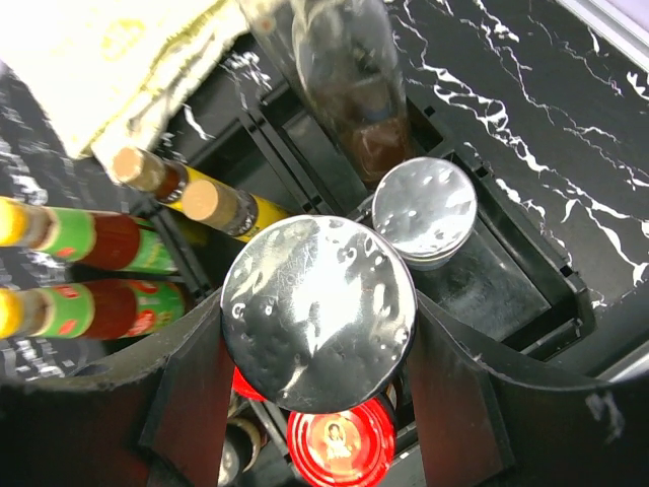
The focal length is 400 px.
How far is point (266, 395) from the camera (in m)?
0.11
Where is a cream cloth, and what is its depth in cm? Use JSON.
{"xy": [109, 68], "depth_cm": 47.6}
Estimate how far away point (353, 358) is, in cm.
10.9
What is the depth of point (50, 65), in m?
0.50
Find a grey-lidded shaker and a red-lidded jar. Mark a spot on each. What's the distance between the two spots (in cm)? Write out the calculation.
Grey-lidded shaker: at (318, 301), depth ≈ 11.1 cm
Red-lidded jar: at (343, 448), depth ≈ 23.2 cm
Gap across the image ≈ 10.4 cm
Depth gap = 23.2 - 11.1 = 12.1 cm
Straight-line distance = √(gap across the image² + depth gap²) = √(10.4² + 12.1²) = 16.0 cm
